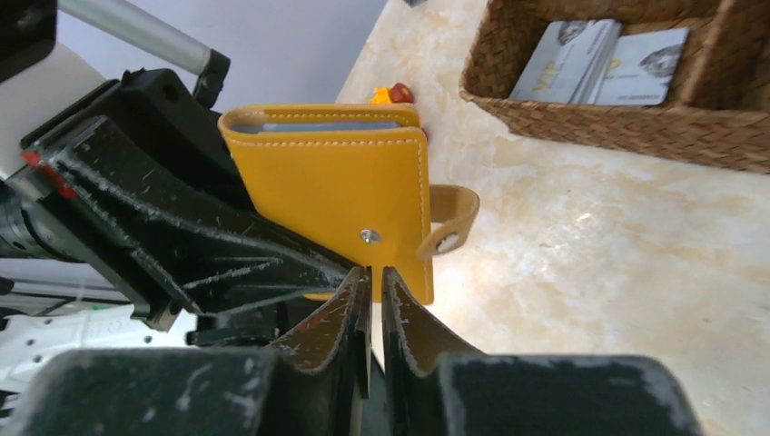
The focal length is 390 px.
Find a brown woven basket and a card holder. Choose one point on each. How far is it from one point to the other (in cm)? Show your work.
Brown woven basket: at (706, 129), depth ≈ 18.3 cm
Card holder: at (330, 159), depth ≈ 13.7 cm
Offset in the image plane ≈ 17.3 cm
Depth offset = 18.3 - 13.7 = 4.6 cm
Total distance = √(offset in the image plane² + depth offset²) = √(17.3² + 4.6²) = 17.9 cm
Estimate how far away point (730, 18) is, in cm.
18.1
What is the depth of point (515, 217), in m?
0.325
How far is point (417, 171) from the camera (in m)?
0.136
